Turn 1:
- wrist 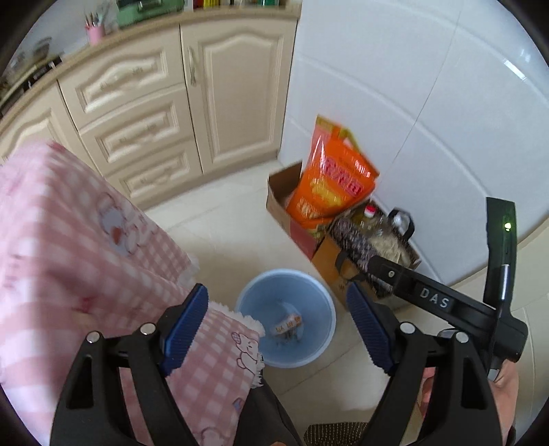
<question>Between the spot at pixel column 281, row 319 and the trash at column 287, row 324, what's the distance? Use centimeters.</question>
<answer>About 3.0 centimetres.</answer>
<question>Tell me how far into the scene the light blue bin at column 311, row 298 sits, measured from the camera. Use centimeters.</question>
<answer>About 57.8 centimetres.</answer>
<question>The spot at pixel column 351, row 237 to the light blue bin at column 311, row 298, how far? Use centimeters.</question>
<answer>About 20.8 centimetres.</answer>
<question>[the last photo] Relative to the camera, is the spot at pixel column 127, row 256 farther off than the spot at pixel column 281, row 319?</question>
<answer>No.</answer>
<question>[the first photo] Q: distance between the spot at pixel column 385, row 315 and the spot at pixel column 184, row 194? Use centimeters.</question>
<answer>About 100.6 centimetres.</answer>
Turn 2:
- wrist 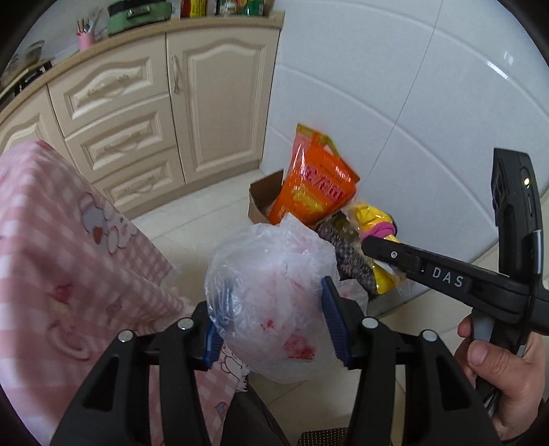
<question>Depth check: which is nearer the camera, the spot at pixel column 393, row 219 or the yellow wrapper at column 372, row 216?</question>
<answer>The yellow wrapper at column 372, row 216.</answer>
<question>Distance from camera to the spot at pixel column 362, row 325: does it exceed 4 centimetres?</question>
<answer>Yes.</answer>
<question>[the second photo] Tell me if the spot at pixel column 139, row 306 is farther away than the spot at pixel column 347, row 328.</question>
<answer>Yes.</answer>
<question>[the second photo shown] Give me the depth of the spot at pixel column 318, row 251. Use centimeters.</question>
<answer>About 12.3 centimetres.</answer>
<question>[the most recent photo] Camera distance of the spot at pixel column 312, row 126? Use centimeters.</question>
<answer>About 67.0 centimetres.</answer>
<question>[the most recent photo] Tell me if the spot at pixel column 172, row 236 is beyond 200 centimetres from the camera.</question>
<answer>No.</answer>
